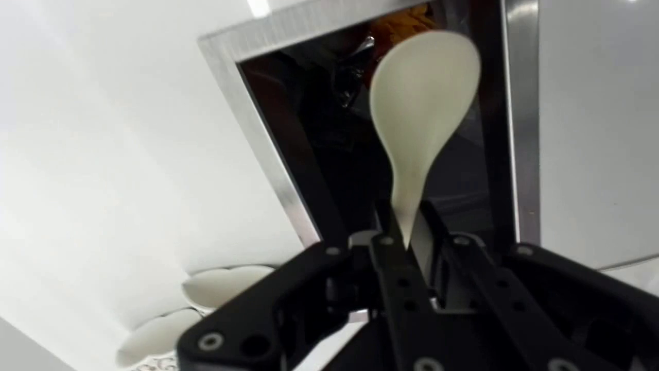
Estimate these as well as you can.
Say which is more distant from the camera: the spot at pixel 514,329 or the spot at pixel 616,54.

spot at pixel 616,54

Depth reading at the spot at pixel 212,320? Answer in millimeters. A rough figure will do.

90

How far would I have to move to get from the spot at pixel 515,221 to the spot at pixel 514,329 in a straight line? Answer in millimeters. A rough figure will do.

237

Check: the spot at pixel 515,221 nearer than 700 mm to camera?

Yes.

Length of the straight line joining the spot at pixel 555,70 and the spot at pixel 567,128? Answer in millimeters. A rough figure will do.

43

